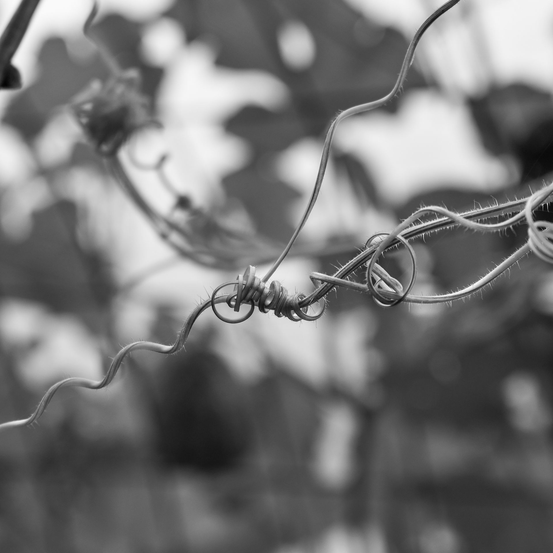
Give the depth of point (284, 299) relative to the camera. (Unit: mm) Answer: I'd say 193 millimeters.
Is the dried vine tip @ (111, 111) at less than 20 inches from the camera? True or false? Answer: True
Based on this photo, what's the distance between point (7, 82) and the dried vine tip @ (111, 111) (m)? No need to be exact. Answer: Straight line: 0.06 meters.
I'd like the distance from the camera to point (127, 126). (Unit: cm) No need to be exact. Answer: Depth: 26 centimeters.
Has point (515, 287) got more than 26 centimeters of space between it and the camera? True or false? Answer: True
